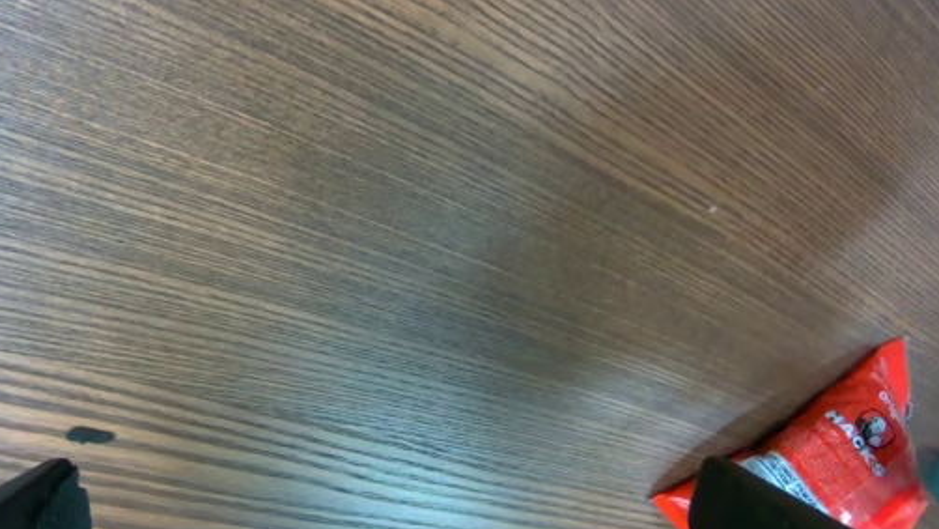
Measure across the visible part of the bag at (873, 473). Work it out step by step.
Real size ≈ 8.5 cm
Endpoints: (817, 398), (914, 527)
Apparent size = √((914 - 817)² + (527 - 398)²) = 161 px
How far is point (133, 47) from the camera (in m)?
0.144
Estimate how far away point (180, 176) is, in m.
0.160
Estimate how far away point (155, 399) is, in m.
0.182
